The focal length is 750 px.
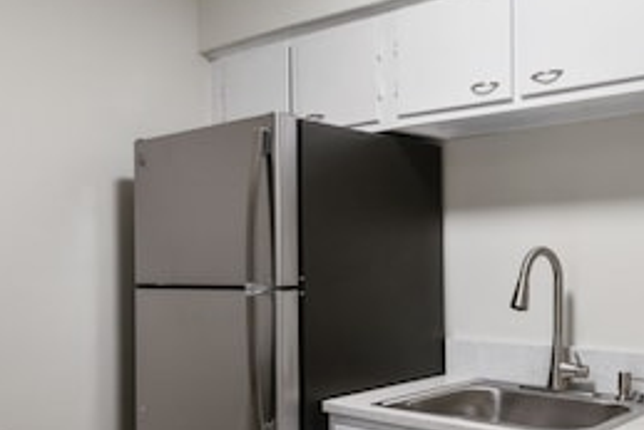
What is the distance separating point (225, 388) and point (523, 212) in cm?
105

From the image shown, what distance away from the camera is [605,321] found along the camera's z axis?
83.4 inches

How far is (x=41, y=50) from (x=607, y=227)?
188 centimetres

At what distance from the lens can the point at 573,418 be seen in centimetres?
204

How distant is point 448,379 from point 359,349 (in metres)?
0.40

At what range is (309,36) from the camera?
8.54ft

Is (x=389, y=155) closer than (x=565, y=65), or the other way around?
(x=565, y=65)

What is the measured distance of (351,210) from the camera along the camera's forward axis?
2.22 metres

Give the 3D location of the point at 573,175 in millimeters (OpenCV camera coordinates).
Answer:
(761, -118, 2223)

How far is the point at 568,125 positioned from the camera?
7.35 feet

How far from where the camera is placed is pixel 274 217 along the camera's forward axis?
207 cm

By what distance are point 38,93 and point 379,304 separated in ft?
4.29

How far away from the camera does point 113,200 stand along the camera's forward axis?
274 centimetres

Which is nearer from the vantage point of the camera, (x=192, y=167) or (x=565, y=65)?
(x=565, y=65)

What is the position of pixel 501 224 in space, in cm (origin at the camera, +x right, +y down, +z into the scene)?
(58, 3, 238)

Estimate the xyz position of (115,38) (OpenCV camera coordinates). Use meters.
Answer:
(-0.71, -0.61, 2.78)

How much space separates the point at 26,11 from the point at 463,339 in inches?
69.6

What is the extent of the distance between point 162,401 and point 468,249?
3.60 feet

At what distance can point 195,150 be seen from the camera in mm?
2332

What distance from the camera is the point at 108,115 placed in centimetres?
275
